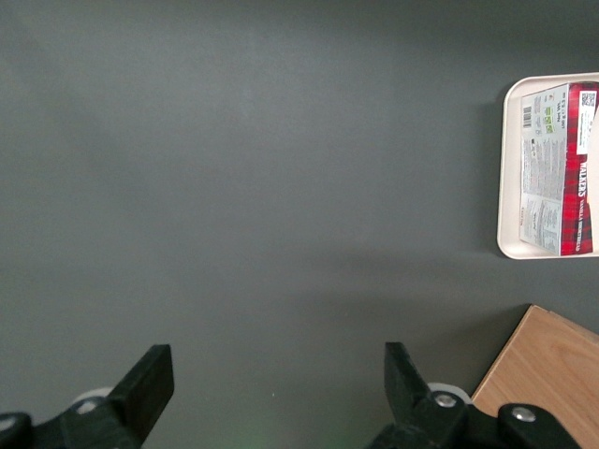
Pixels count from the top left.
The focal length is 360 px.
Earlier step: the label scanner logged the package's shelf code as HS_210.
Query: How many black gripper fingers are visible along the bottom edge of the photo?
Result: Two black gripper fingers are visible.
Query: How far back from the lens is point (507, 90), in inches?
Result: 20 inches
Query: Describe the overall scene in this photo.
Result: A mostly empty grey surface is seen from above, with two black gripper fingers at the bottom edge. On the right, a pale tray holds a package with a white printed side and a red plaid side. Below it, a light-brown wooden object is partly in view at the lower right.
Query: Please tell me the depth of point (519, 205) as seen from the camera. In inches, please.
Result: 21 inches
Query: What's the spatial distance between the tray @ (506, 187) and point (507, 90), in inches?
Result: 6 inches
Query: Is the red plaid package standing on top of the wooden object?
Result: No, it's in the pale tray.
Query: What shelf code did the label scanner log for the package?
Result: The label scanner logged the shelf code HS_210.
